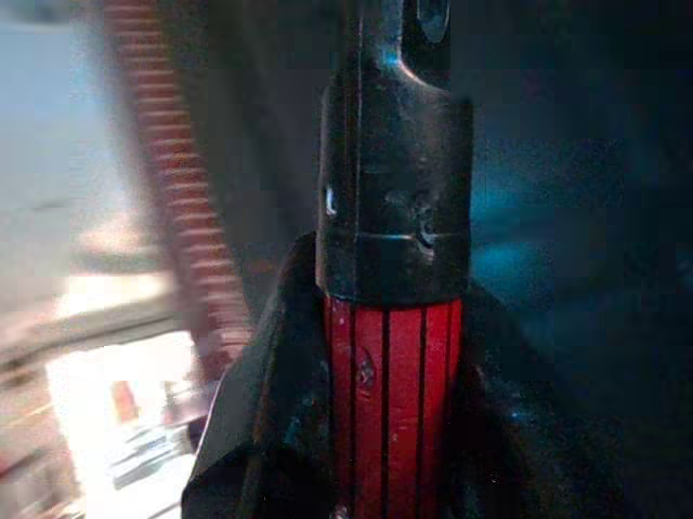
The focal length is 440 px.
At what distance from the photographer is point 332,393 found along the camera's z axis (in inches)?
2.48

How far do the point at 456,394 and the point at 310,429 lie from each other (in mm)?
22

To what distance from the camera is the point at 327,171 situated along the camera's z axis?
0.062 m

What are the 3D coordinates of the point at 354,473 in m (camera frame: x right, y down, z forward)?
(0.001, 0.032, 0.065)

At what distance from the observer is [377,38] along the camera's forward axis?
0.191 feet

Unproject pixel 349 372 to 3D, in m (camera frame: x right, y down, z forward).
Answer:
(0.000, 0.016, 0.062)

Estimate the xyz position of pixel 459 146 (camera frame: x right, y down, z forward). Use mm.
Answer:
(15, -15, 60)

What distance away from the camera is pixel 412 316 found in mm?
60

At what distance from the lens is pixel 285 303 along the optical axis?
6.6cm

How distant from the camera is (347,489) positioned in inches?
2.60

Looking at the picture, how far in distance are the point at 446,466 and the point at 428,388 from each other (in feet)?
0.043

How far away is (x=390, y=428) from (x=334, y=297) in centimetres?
2.0

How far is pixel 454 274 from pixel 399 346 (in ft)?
0.042

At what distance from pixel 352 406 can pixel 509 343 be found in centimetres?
2.4

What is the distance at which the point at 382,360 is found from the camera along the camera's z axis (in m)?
0.061

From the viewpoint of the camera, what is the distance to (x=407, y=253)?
59 millimetres

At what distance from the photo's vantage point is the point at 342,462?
6.5 centimetres
